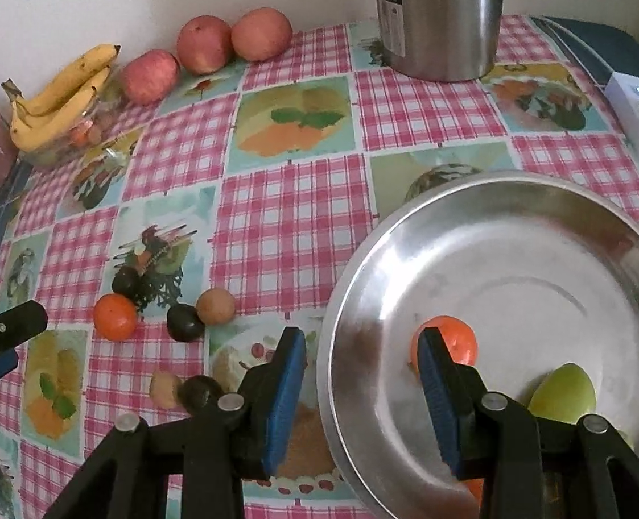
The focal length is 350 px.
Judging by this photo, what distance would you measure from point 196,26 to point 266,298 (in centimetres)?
35.2

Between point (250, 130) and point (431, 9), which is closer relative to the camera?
point (431, 9)

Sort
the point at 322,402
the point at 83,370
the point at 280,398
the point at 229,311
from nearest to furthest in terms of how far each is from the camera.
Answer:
the point at 280,398 < the point at 322,402 < the point at 229,311 < the point at 83,370

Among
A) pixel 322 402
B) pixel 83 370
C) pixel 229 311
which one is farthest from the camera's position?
pixel 83 370

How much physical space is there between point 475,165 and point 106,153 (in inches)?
16.07

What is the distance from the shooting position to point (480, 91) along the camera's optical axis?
27.4 centimetres

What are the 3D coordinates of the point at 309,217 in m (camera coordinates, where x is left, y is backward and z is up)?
(0.008, -0.250, 0.030)

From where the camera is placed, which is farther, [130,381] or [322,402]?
[130,381]

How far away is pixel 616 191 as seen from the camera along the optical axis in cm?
19.8

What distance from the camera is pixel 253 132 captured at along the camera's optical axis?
0.303 metres

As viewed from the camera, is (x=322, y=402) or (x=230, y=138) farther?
(x=230, y=138)

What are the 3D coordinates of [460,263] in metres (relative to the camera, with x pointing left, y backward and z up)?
(-0.088, -0.208, -0.003)

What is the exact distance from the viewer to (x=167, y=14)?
1.143 ft

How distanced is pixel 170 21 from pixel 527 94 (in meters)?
0.446

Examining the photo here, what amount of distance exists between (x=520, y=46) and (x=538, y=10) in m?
0.122

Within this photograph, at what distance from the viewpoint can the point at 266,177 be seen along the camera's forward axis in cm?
27.8

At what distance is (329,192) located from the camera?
10.10 inches

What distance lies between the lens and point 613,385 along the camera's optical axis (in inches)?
5.80

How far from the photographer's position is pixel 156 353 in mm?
231

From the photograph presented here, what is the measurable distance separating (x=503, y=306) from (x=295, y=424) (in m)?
0.145

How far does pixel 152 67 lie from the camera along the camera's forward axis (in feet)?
1.139

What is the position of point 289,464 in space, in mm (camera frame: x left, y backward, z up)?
(21, -180, -120)

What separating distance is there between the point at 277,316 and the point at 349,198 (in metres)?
0.099
